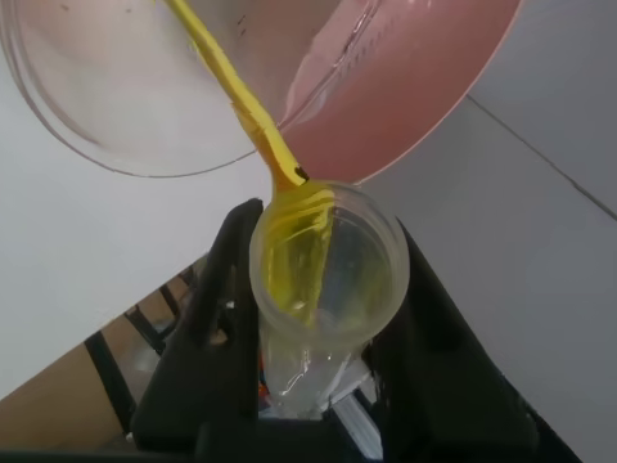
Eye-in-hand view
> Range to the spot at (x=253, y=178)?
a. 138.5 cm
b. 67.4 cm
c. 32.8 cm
c
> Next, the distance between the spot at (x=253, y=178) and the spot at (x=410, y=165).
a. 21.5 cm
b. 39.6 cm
a
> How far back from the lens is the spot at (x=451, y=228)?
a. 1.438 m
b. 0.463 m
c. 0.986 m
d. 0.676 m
b
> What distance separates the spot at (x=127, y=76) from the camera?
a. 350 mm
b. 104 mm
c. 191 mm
c
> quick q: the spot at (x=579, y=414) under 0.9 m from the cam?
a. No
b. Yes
b
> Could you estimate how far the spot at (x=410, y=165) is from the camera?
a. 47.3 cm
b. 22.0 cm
a
